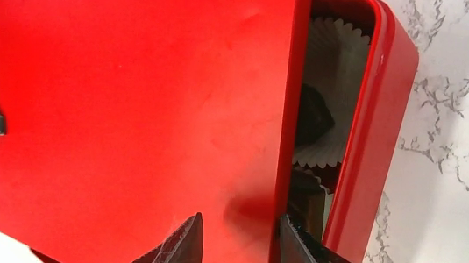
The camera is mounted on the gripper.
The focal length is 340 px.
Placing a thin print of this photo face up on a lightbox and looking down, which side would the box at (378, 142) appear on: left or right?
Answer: right
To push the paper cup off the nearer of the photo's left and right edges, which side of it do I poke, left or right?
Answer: left
